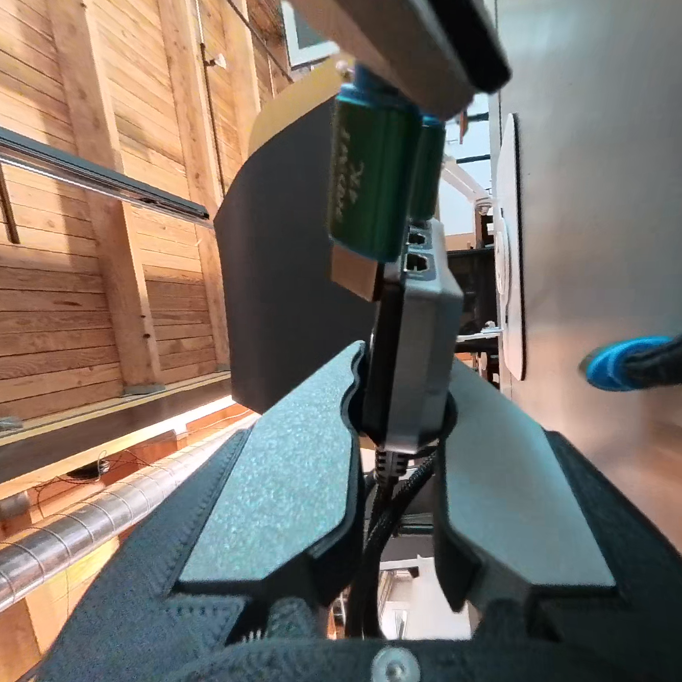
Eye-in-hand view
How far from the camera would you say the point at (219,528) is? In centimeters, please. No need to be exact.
around 7 centimeters
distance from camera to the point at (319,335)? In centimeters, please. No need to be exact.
around 41 centimeters
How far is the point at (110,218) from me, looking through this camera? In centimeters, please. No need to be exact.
around 341 centimeters
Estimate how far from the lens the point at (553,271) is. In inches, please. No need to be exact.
around 9 inches
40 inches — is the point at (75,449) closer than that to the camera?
no
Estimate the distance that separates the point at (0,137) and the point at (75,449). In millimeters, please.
around 1636 millimeters
